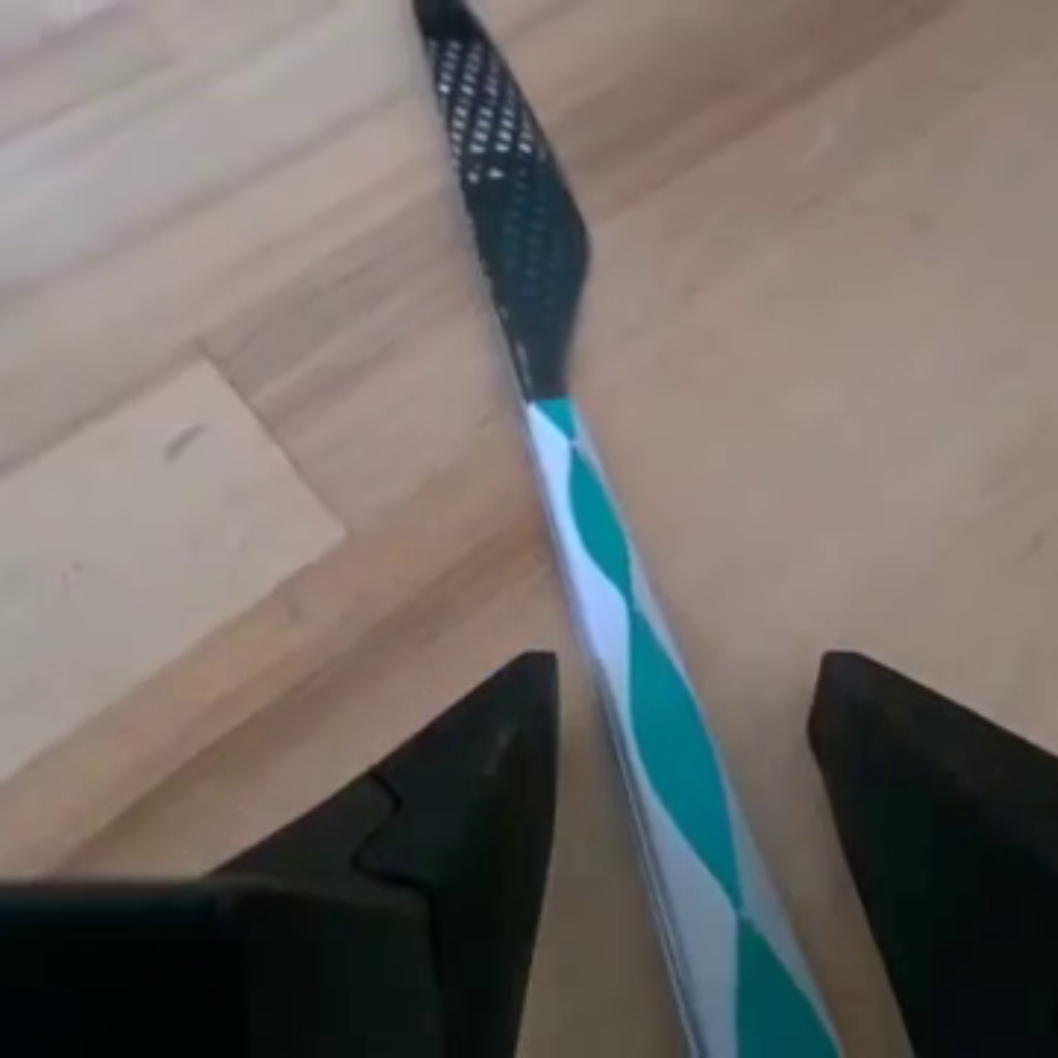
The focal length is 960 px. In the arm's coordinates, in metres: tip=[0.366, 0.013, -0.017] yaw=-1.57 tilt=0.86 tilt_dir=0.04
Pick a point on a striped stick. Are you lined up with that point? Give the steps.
Striped stick: pixel (618, 574)
Spot straight below the gripper: (698, 704)
Offset right in the image ≈ -0.009 m
Offset up in the image ≈ 0.008 m
Image right, in the arm's axes = (cos(yaw), sin(yaw)) = (cos(-1.57), sin(-1.57)) = (0.001, -1.000)
Image up, in the arm's axes = (-sin(yaw), cos(yaw)) = (1.000, 0.001)
Move = offset right · image right + offset up · image up = -0.009 · (0.001, -1.000) + 0.008 · (1.000, 0.001) = (0.008, 0.009) m
Goal = tip + move = (0.366, 0.013) + (0.008, 0.009) = (0.374, 0.022) m
Distance to move = √(0.008² + 0.009²) = 0.012 m
Lined up (within 0.02 m)? 0.012 < 0.02, so yes
